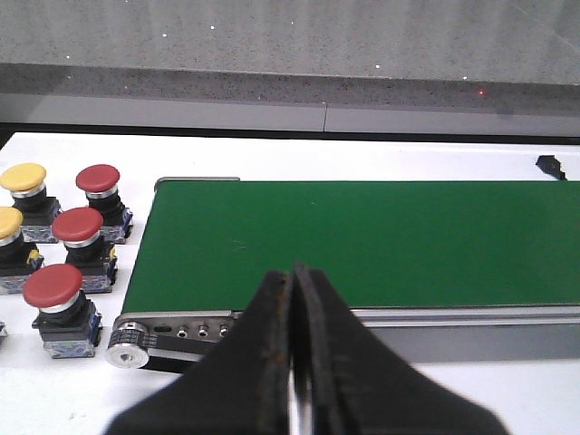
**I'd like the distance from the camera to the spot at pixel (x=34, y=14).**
About 672 mm from the camera.

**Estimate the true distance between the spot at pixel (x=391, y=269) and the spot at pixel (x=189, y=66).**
They're about 360 mm apart.

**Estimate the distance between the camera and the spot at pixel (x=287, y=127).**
Roughly 601 mm.

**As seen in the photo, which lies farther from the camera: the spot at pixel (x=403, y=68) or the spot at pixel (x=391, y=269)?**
The spot at pixel (x=403, y=68) is the more distant one.

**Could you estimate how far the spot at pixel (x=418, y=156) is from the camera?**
I'd say 589 mm.

